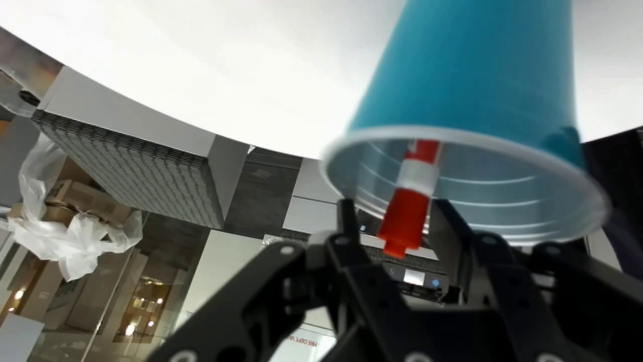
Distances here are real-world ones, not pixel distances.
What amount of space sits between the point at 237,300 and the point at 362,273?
34 mm

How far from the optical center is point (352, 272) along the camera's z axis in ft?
0.330

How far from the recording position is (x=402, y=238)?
0.140 metres

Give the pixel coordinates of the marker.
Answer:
[405,216]

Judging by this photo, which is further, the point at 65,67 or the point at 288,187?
the point at 288,187

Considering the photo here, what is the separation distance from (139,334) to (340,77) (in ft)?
17.499

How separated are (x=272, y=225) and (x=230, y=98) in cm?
359.4

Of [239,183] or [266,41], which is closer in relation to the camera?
[266,41]

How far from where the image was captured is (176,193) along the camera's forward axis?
130.2cm

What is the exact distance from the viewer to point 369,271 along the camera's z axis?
10.1 cm

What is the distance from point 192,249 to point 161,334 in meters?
1.123

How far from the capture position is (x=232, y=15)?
0.241 m

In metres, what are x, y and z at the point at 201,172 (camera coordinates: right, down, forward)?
(-0.358, -0.027, 1.074)

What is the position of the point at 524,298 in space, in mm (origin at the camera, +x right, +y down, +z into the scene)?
(49, 29, 90)

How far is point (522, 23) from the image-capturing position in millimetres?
116

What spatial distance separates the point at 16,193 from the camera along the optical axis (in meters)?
2.019

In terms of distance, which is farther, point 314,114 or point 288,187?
point 288,187

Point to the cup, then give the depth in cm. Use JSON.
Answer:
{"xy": [472, 76], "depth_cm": 10.3}

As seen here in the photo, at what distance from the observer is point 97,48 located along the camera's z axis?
32.1 cm
